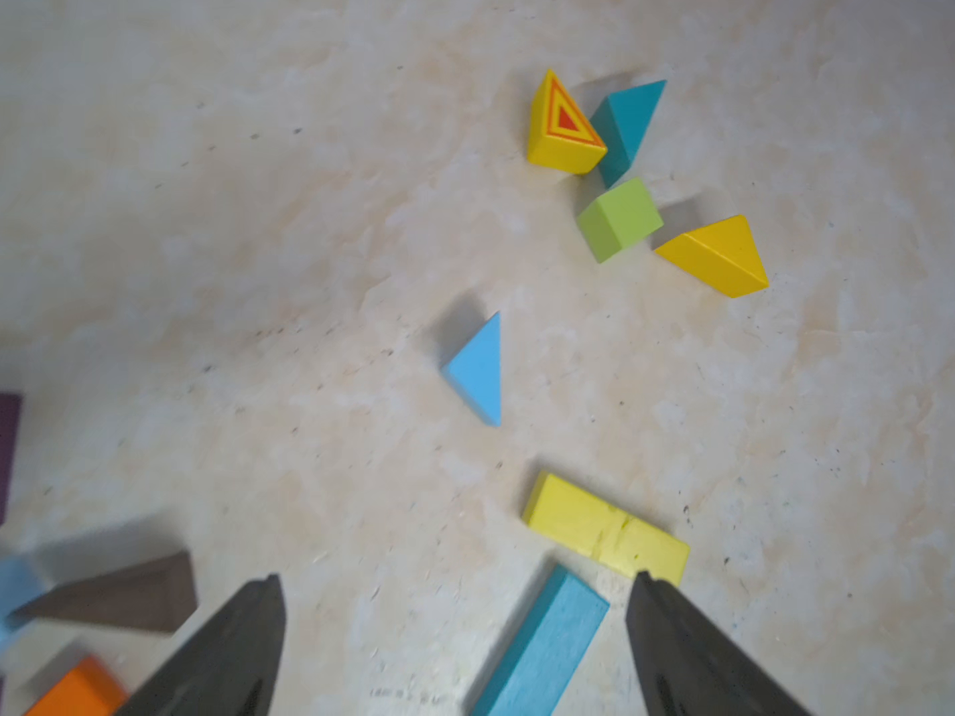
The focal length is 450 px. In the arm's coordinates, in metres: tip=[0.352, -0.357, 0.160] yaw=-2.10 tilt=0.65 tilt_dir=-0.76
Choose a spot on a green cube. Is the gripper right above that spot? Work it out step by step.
Green cube: at (618, 219)
Spot straight below the gripper: (397, 488)
Error right in the image ≈ 0.114 m
Error up in the image ≈ 0.130 m
Image right, in the arm's axes = (cos(yaw), sin(yaw)) = (cos(-2.10), sin(-2.10)) = (-0.505, -0.863)
Image up, in the arm's axes = (-sin(yaw), cos(yaw)) = (0.863, -0.505)
Move = error right × image right + error up × image up = 0.114 × (-0.505, -0.863) + 0.130 × (0.863, -0.505) = (0.055, -0.164) m
Target = tip + move = (0.352, -0.357) + (0.055, -0.164) = (0.407, -0.521) m
Distance to move = √(0.055² + (-0.164)²) = 0.173 m
Lined up (within 0.02 m)? 0.173 ≥ 0.02, so no
